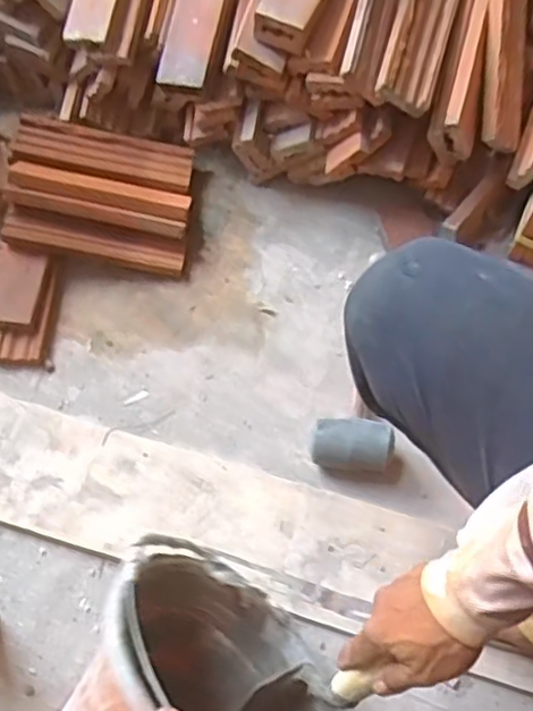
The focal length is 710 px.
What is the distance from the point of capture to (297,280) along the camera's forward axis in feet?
3.16

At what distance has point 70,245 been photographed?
3.105ft

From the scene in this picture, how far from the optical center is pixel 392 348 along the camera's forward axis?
54.1cm

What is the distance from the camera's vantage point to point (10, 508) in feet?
2.65

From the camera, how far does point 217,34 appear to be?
0.94 m

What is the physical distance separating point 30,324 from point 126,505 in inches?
10.69

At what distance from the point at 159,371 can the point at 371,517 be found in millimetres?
323

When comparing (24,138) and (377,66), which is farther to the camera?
(24,138)

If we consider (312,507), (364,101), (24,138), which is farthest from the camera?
(24,138)

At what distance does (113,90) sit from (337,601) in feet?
2.32

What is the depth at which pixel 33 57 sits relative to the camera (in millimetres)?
1020

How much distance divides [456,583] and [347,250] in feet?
1.90

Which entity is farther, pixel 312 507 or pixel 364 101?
pixel 364 101

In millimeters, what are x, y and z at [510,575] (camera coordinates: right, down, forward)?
(157, 142, 443)

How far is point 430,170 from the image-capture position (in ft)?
3.07

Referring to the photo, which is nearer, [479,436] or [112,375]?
[479,436]

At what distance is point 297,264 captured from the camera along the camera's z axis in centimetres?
97.1

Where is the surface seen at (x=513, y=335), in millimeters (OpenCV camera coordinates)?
(177, -12, 523)

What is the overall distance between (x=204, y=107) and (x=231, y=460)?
46.1cm

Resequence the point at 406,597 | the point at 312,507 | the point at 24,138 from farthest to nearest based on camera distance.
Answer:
the point at 24,138 > the point at 312,507 > the point at 406,597

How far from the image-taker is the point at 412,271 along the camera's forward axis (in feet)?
1.80

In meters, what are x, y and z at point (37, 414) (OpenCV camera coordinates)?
(-0.281, 0.076, 0.870)

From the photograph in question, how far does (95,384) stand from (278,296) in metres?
0.26
